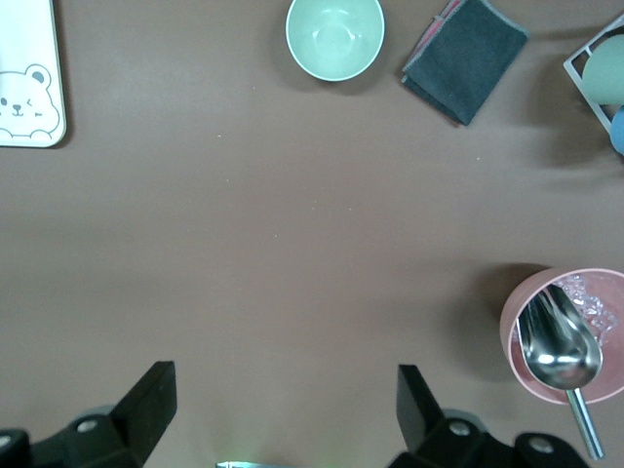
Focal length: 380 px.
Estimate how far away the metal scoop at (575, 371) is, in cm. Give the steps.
True size ≈ 7.9 cm
Edges: (551, 387), (602, 354)
Apparent size = √((602 − 551)² + (387 − 354)²) = 61 px
Depth = focal length × true size / apparent size = 380 × 7.9 / 61 = 49.2 cm
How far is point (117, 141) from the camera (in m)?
0.542
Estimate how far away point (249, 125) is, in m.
0.534
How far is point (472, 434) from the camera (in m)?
0.101
